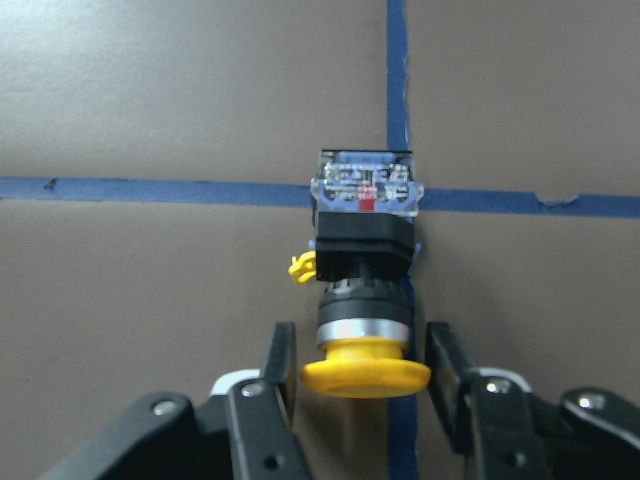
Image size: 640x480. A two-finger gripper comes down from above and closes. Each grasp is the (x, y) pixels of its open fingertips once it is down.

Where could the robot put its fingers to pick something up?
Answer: [[261, 268], [438, 285]]

